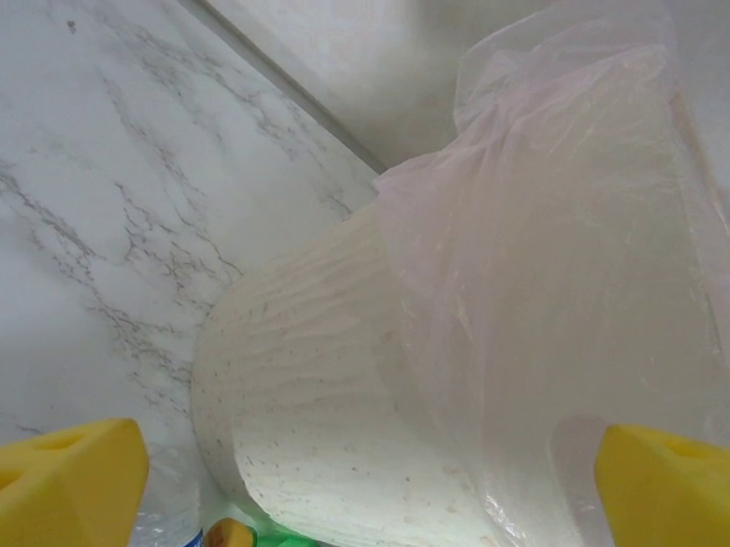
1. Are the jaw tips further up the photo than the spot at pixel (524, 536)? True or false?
True.
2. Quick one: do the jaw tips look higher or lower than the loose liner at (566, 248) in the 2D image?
Lower.
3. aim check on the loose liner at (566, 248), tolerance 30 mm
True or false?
False.
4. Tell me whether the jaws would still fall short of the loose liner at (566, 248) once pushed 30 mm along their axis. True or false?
True.
